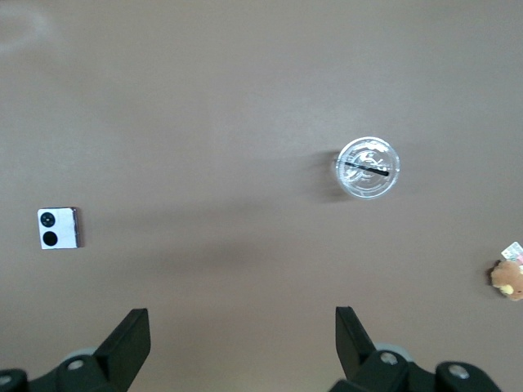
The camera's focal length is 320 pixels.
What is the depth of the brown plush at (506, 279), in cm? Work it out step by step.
True size ≈ 7.1 cm
Endpoints: (506, 260), (506, 296)
Size in pixels = 296 − 260 = 36 px
Depth = focal length × true size ÷ size in pixels = 320 × 7.1 ÷ 36 = 63.1 cm
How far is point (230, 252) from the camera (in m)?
0.657
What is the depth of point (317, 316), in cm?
66.8
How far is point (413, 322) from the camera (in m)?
0.662
